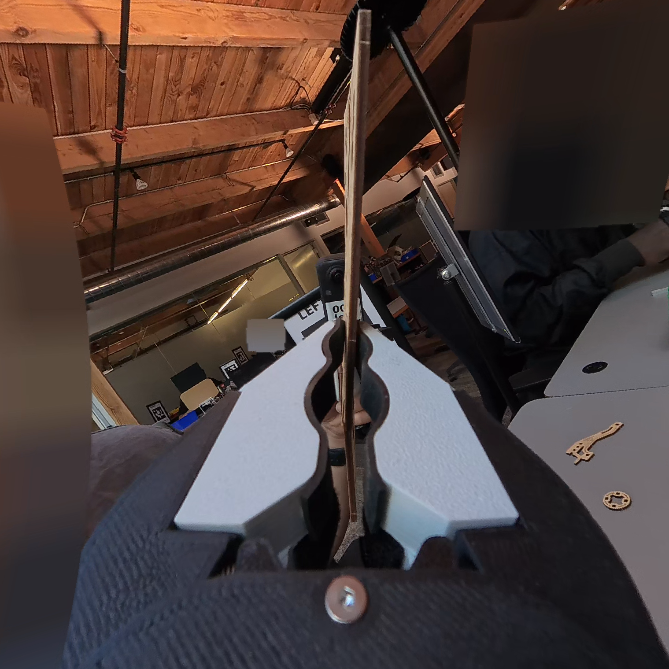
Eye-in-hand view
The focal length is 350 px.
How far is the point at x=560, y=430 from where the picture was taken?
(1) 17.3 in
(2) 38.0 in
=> (1) 17.3 in
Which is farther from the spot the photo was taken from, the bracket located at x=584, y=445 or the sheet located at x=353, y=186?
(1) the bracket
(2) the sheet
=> (1) the bracket
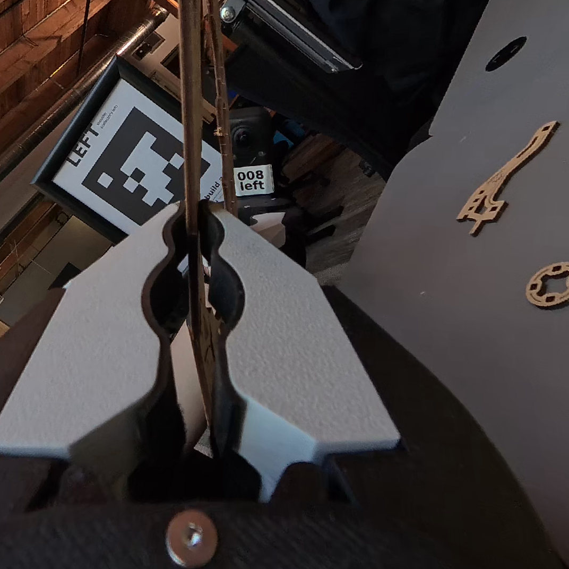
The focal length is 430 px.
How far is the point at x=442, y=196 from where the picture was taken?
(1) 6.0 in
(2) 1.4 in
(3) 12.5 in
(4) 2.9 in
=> (3) 12.5 in
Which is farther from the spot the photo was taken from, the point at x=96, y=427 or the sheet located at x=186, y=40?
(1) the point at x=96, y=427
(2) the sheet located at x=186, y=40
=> (2) the sheet located at x=186, y=40
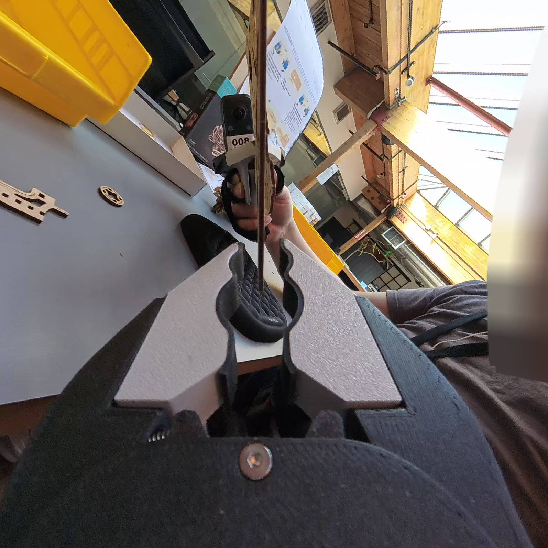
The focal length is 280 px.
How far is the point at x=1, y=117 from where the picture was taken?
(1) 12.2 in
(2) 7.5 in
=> (2) 7.5 in
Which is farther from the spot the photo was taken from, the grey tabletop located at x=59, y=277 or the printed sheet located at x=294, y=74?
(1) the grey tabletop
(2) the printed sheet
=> (2) the printed sheet
